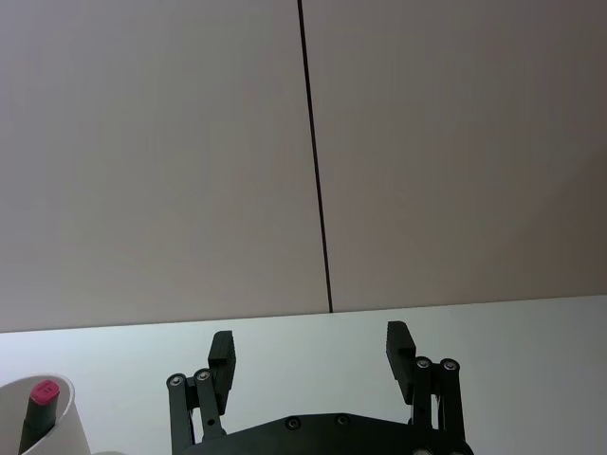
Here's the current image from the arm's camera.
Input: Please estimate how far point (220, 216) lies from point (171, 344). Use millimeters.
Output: 200 mm
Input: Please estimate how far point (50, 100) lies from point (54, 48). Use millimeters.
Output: 59 mm
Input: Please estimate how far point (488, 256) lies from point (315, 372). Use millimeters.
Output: 266 mm
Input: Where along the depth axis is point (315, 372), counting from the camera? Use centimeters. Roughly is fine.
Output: 45 cm
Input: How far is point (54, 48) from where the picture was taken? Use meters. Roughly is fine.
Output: 0.41 m
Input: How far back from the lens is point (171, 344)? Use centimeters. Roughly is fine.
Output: 52 cm
